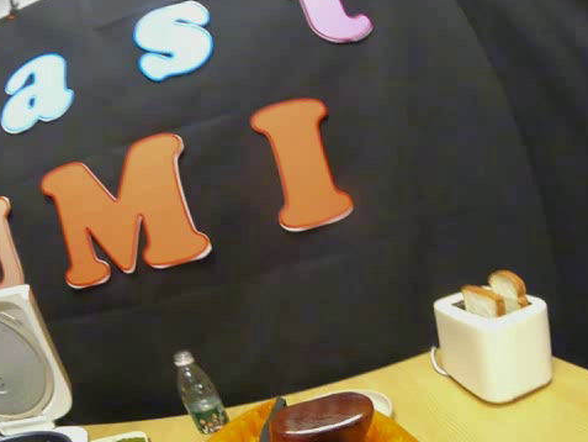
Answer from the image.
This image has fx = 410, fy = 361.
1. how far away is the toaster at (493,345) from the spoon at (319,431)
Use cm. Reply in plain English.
Measured in 3D, the distance from the spoon at (319,431) to the toaster at (493,345) is 46.2 centimeters.
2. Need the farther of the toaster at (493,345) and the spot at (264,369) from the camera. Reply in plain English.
Out of the toaster at (493,345) and the spot at (264,369), the one further from the camera is the spot at (264,369).
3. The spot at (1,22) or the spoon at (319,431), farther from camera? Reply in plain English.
From the camera's viewpoint, the farther of the spot at (1,22) and the spoon at (319,431) is the spot at (1,22).
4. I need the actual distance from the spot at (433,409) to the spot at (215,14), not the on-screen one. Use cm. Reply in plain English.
The distance from the spot at (433,409) to the spot at (215,14) is 105.5 centimeters.
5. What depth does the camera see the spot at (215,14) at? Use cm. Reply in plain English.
The camera sees the spot at (215,14) at a depth of 84.0 centimeters.
